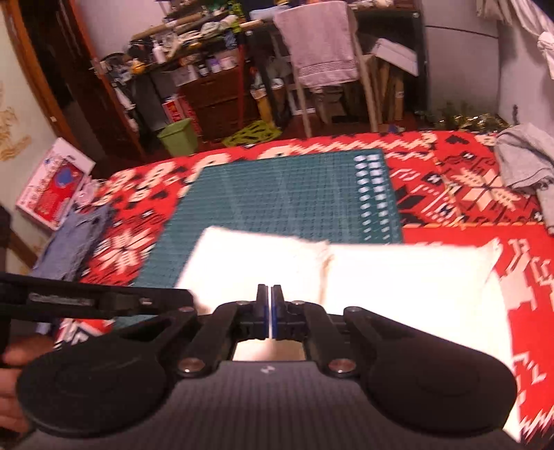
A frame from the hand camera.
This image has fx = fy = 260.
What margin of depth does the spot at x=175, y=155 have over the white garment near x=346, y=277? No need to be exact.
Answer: About 1.5m.
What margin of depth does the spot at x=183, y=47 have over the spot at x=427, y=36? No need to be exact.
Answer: About 0.5m.
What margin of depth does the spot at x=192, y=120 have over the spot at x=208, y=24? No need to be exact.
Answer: About 0.5m.
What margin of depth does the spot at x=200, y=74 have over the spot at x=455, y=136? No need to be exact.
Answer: About 1.2m.
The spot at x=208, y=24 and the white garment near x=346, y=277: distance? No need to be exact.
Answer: About 1.8m.
